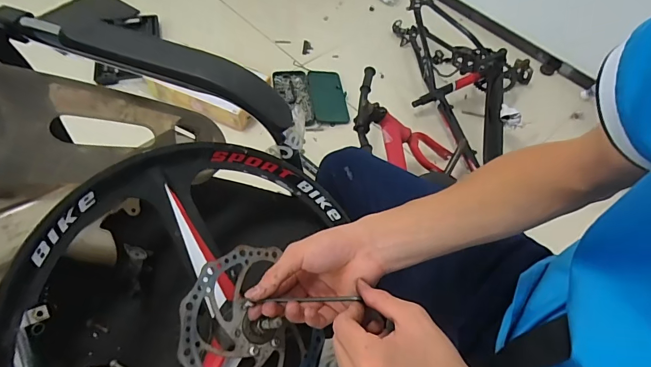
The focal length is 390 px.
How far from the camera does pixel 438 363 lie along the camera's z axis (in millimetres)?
280

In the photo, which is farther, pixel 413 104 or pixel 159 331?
pixel 413 104

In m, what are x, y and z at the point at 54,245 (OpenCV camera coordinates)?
(-0.239, 0.055, 0.345)

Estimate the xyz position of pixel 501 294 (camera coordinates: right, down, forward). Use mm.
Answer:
(211, 133, 461)

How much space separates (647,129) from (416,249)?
196mm

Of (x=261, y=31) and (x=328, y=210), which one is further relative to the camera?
(x=261, y=31)

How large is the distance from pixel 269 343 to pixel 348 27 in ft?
4.838

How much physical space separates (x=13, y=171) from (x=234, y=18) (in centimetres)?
135.4

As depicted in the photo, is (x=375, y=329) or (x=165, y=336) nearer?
(x=375, y=329)

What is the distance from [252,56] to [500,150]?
3.171 ft

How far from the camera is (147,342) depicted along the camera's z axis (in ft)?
1.557

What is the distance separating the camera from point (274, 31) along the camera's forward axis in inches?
59.85

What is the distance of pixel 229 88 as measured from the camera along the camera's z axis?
43.1 centimetres

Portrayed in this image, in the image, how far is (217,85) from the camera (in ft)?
1.420

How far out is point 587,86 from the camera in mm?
1440

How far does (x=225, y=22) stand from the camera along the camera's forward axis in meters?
1.568

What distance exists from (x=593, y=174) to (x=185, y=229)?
40.3 cm

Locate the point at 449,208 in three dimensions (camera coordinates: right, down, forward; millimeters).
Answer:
(117, 23, 363)

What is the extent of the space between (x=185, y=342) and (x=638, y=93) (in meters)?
0.400

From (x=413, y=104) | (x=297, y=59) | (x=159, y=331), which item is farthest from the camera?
(x=297, y=59)

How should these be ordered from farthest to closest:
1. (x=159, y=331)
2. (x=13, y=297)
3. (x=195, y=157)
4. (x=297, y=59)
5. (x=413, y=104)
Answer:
(x=297, y=59) > (x=413, y=104) > (x=159, y=331) > (x=195, y=157) > (x=13, y=297)

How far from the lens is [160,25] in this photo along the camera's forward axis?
58.96 inches

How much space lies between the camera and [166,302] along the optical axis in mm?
527
